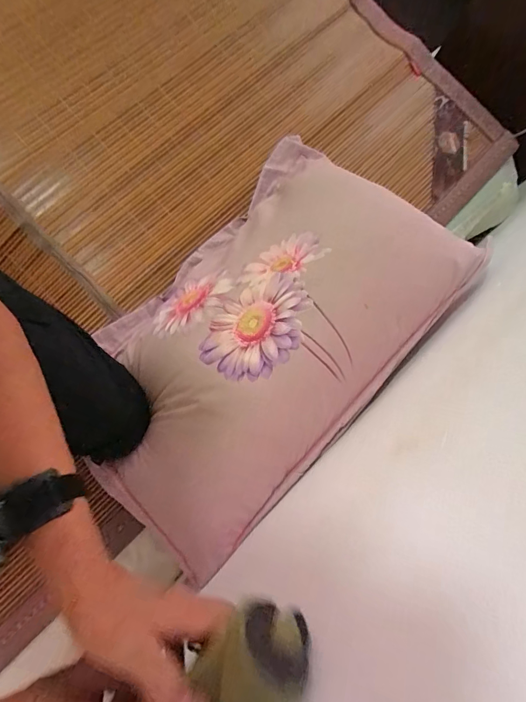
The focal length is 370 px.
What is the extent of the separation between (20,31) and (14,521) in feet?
3.335

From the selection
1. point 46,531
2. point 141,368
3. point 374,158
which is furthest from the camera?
point 374,158

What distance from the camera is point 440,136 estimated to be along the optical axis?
2.686 ft

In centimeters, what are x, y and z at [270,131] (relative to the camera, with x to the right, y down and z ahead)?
(1.7, -46.6, 79.4)

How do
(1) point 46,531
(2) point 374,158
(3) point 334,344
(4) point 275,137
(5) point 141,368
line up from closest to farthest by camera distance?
(1) point 46,531, (3) point 334,344, (5) point 141,368, (4) point 275,137, (2) point 374,158

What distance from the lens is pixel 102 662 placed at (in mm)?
251

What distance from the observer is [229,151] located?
31.63 inches

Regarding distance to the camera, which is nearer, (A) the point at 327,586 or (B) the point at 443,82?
(A) the point at 327,586

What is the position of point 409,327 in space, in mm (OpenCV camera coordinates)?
(228, -37, 582)

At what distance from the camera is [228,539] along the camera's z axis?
0.535m

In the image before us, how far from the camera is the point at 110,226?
72.4 centimetres

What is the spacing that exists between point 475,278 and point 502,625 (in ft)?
1.739

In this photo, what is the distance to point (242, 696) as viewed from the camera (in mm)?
255

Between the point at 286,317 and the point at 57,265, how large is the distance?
17.77 inches

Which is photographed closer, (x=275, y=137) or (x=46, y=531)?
(x=46, y=531)

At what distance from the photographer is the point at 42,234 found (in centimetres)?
70.1

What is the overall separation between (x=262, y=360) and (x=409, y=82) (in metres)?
0.755

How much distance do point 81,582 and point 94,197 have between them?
0.694 metres

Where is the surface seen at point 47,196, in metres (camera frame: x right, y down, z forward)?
(-0.408, -0.293, 0.710)

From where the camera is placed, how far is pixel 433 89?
32.85 inches

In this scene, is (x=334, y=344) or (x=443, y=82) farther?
(x=443, y=82)

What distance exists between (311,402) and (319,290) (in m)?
0.169

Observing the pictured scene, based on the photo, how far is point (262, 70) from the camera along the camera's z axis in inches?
31.14
